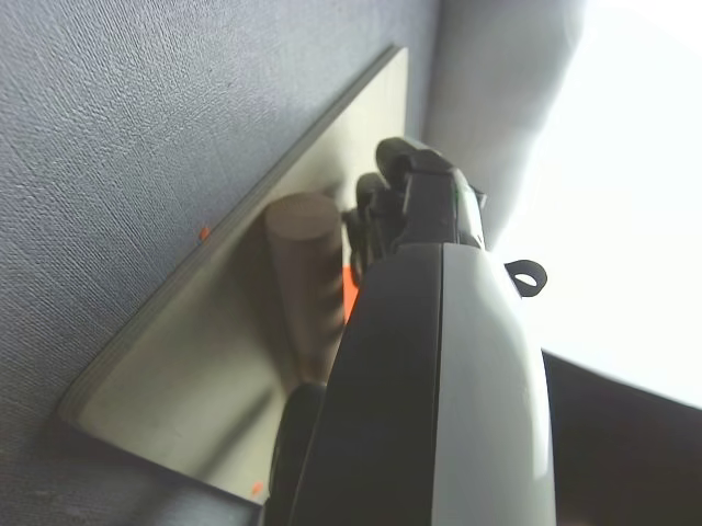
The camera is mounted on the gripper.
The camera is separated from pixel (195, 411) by 5 in.
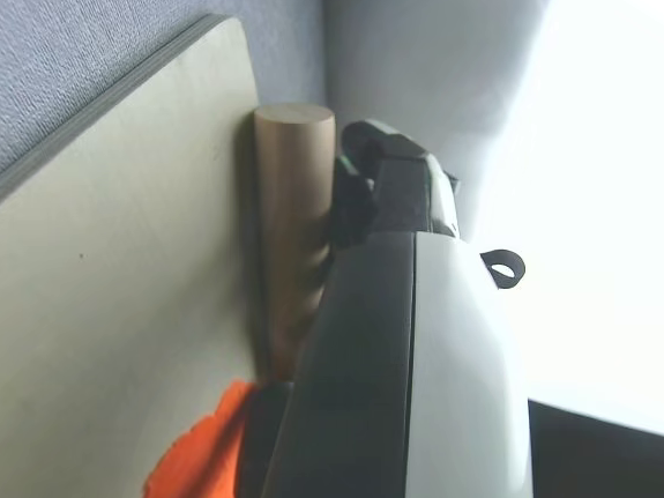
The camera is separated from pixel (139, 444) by 4 in.
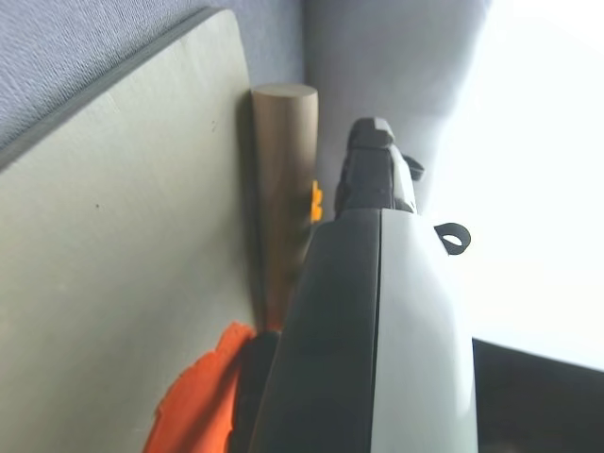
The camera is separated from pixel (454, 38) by 7 in.
